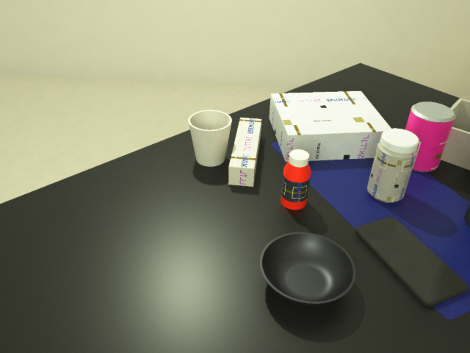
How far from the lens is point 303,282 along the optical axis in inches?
22.99

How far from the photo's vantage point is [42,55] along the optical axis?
10.259 feet

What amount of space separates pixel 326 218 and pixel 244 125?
26.4 centimetres

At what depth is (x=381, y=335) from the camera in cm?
52.6

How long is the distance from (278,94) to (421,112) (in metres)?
0.292

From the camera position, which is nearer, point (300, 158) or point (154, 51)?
point (300, 158)

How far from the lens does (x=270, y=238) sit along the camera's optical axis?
657 millimetres

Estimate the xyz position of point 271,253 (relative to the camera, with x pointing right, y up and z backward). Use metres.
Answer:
(0.050, -0.105, -0.601)

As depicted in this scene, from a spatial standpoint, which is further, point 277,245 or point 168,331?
point 277,245

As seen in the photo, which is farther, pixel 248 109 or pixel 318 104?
pixel 248 109

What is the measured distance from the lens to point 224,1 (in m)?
2.828

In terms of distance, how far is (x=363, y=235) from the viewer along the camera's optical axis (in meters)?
0.654

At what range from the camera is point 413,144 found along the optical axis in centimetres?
66.8

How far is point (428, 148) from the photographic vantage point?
0.773m

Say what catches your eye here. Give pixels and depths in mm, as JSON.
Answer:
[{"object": "box", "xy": [245, 152], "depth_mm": 777}, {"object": "cup", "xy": [210, 140], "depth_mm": 766}]

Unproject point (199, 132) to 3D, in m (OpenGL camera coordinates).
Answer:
(-0.062, 0.076, -0.758)

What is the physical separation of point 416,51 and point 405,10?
0.290 meters

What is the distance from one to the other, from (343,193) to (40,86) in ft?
9.390
